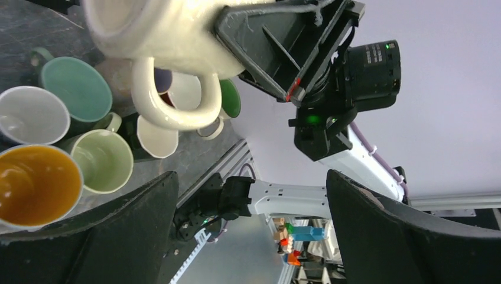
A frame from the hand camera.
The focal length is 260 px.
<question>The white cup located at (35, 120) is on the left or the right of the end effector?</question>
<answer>Left!</answer>
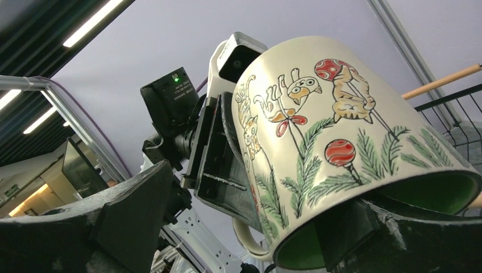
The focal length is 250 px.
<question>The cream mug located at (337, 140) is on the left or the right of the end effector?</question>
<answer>Right!</answer>
